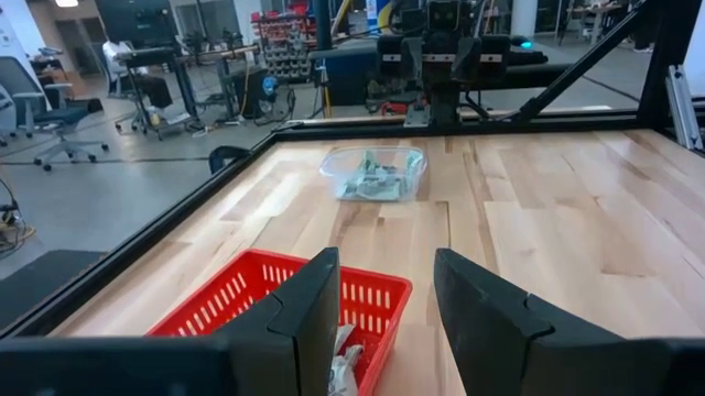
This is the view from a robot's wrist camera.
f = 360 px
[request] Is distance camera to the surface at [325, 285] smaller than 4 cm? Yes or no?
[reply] no
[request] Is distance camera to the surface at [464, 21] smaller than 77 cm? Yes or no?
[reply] yes
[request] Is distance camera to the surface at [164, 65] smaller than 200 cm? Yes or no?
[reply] no
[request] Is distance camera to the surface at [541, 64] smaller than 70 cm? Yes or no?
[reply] no
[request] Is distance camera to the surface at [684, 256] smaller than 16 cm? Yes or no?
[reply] no
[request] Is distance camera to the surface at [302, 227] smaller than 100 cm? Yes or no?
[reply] yes
